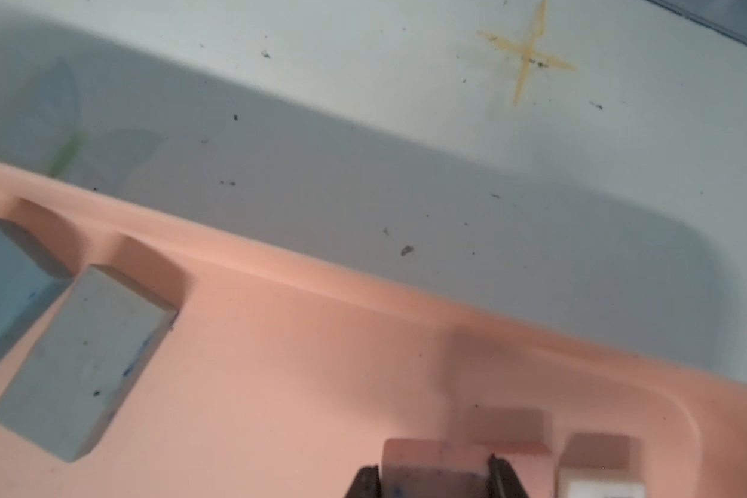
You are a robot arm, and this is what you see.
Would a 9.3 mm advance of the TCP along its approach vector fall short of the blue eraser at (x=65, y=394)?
yes
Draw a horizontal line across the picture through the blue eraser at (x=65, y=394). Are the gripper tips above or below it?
below
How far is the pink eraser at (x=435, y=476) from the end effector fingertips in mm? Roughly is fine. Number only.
13
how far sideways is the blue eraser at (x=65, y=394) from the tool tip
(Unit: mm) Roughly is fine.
left: 100
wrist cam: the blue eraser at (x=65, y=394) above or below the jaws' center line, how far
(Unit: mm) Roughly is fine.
up: 4
